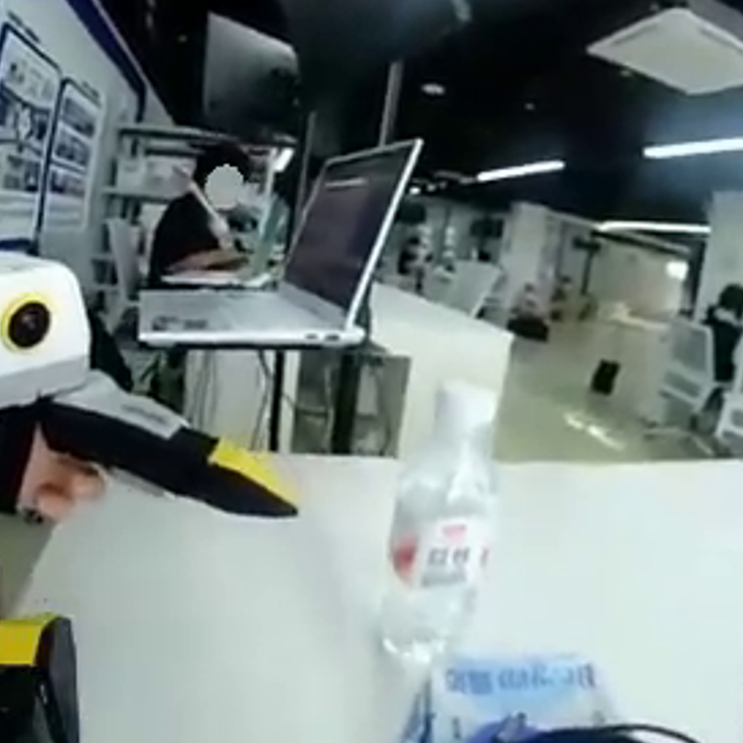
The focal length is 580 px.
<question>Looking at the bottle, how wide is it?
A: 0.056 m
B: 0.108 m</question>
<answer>A</answer>
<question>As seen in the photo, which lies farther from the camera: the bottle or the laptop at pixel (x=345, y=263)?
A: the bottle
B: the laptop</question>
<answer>B</answer>
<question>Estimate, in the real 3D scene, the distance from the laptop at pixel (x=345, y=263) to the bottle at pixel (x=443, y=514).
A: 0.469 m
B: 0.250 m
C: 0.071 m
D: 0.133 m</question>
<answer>A</answer>
